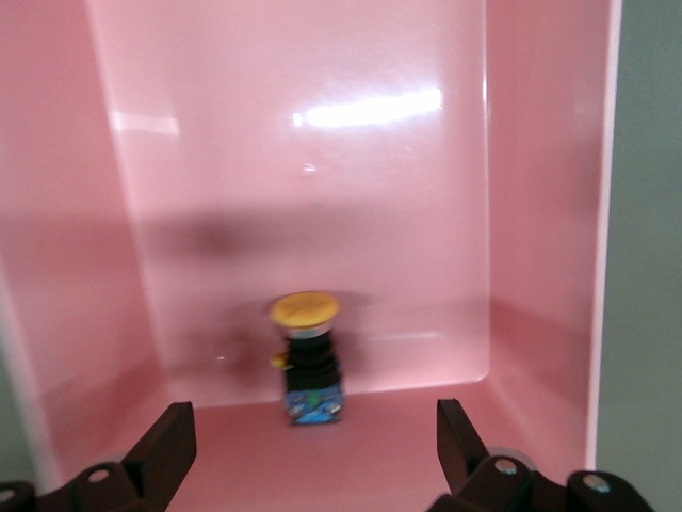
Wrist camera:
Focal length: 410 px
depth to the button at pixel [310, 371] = 24.4 cm
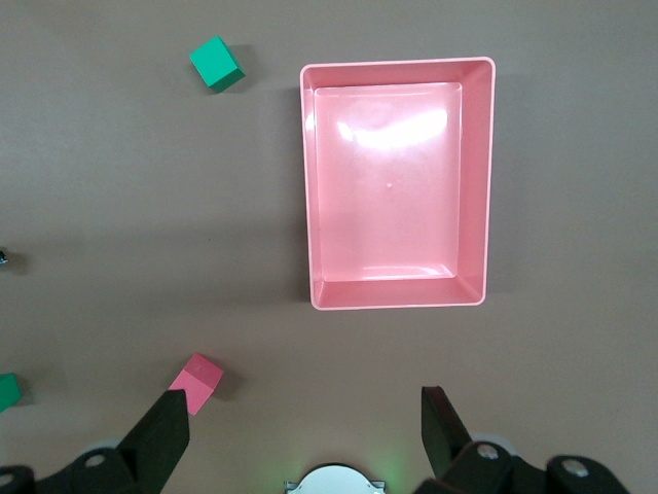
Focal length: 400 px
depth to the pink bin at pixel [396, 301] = 57.4 cm
